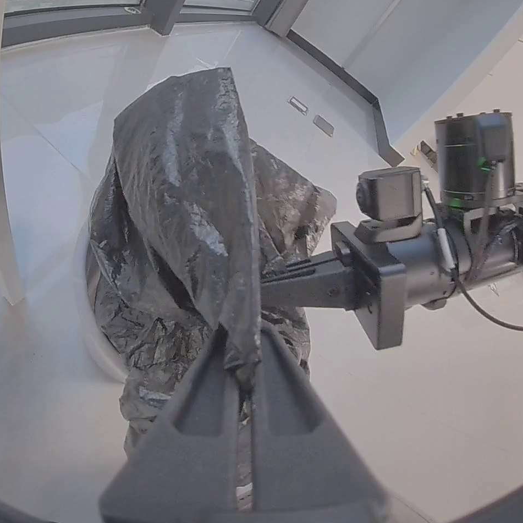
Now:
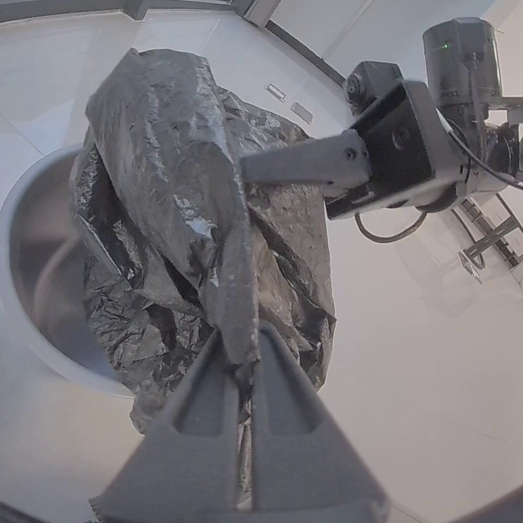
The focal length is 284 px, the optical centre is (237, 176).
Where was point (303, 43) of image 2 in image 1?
[324, 52]
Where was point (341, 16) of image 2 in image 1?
[361, 25]
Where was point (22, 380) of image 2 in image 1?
[70, 384]
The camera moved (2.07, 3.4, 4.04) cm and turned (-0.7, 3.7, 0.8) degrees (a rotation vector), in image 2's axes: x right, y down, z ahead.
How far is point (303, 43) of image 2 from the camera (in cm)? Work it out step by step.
Match in image 1: (324, 52)
Lens distortion: too large to triangulate
Depth ≈ 238.7 cm
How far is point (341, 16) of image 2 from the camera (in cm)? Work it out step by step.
Match in image 1: (361, 25)
Lens distortion: too large to triangulate
Depth ≈ 218.7 cm
